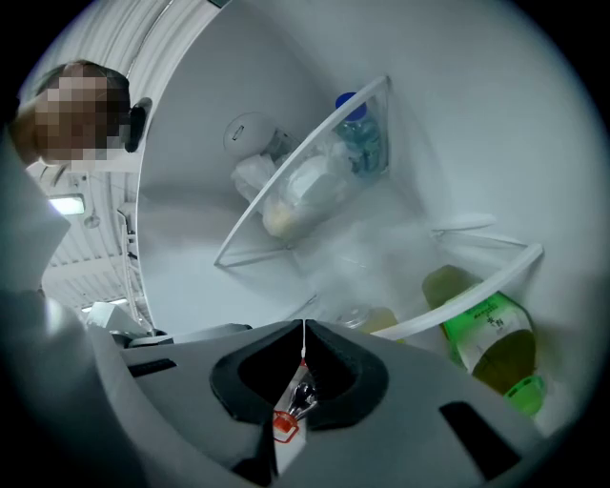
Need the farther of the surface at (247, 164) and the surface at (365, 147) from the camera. The surface at (247, 164)
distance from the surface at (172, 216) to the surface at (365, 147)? 0.411 metres
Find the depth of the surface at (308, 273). 0.481 metres
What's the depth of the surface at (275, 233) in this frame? 0.345 metres
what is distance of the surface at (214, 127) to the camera 0.214 metres
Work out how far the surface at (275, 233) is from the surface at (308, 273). 0.200 metres
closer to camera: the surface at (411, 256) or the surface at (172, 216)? The surface at (172, 216)
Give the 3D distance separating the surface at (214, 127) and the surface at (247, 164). 0.107 metres
